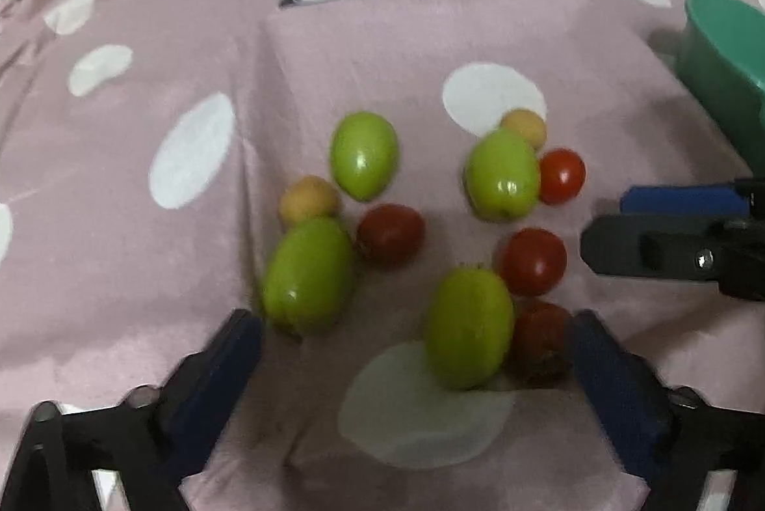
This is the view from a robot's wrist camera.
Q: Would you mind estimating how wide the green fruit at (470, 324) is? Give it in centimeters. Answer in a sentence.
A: To grasp the green fruit at (470, 324), the gripper must open about 3.1cm.
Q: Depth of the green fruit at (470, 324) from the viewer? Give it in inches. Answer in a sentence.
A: The distance between the lens and the green fruit at (470, 324) is 5.3in.
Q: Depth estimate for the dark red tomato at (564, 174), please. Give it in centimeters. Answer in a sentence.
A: The dark red tomato at (564, 174) is at a depth of 18.9cm.
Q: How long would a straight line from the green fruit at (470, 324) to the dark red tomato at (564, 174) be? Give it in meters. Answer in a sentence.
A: From the green fruit at (470, 324) to the dark red tomato at (564, 174) it is 0.095m.
